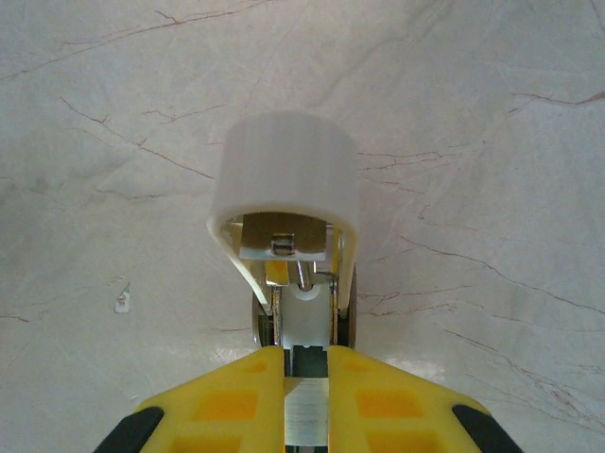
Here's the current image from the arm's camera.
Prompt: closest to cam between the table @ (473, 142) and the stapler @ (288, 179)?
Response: stapler

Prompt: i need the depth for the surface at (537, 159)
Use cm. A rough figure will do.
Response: 11

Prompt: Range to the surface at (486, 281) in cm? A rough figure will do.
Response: 11

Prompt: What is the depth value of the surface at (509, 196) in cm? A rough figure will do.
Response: 11

